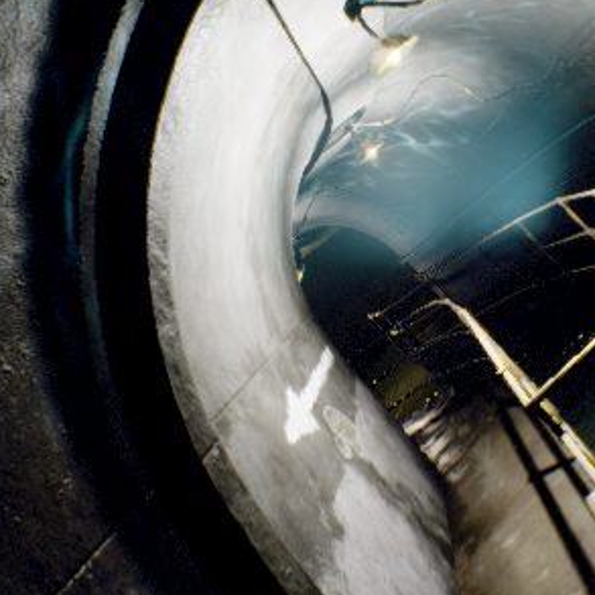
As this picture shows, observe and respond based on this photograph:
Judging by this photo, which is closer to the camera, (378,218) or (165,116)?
(165,116)

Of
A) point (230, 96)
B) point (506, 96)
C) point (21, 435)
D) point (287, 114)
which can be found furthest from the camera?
point (506, 96)

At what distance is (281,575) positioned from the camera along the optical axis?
2831mm

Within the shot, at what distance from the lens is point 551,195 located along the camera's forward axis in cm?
993

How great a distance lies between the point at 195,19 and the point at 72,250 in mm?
1052

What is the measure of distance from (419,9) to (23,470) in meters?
5.51

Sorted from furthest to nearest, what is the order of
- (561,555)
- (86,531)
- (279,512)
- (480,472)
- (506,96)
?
(506,96)
(480,472)
(561,555)
(279,512)
(86,531)

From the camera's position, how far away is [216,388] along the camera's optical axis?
387cm

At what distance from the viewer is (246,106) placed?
179 inches

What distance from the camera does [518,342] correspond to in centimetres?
1107

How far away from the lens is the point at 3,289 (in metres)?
2.13

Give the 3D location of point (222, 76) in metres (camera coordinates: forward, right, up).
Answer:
(3.81, -0.45, 1.35)

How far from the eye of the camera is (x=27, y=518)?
2.09 m

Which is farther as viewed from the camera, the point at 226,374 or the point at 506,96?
the point at 506,96

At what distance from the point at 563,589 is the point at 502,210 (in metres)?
7.67

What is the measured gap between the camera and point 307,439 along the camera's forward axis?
481 centimetres

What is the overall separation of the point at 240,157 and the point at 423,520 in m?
3.37

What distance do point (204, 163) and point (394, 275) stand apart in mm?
21183

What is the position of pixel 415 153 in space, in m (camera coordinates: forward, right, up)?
(10.86, 2.05, 2.53)

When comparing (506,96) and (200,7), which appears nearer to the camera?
(200,7)

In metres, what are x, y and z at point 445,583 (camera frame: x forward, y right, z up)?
(5.13, 1.11, -2.03)

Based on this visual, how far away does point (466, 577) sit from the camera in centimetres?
533

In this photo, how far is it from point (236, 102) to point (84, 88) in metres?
1.98
